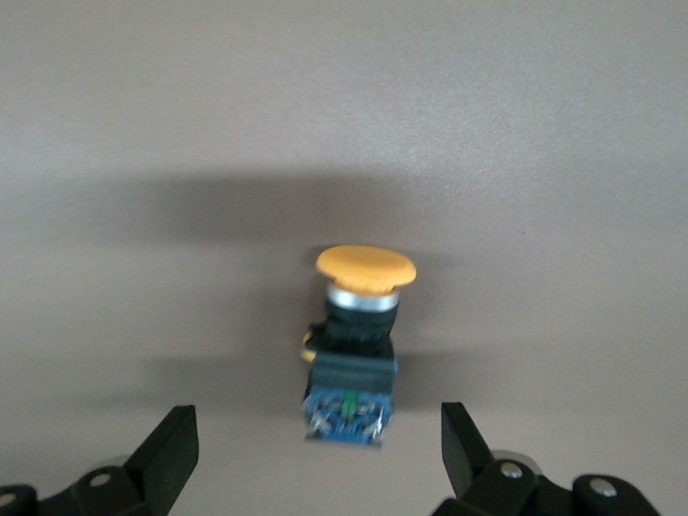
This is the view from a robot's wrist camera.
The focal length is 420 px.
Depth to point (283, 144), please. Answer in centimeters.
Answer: 17.4 cm
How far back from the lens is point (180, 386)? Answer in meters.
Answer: 0.197 m
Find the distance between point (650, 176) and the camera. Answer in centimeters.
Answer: 17.6 cm
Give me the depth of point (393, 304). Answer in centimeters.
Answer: 16.7 cm
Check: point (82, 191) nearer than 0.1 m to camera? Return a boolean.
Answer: false
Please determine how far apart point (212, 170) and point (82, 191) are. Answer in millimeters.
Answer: 58 mm
